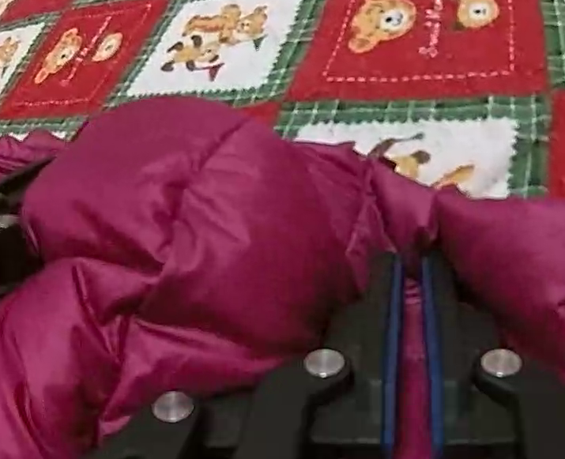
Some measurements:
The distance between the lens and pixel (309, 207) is one hundred four millimetres.
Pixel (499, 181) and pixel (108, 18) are two hundred seven millimetres apart.
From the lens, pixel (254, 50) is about one hundred seventy millimetres away.
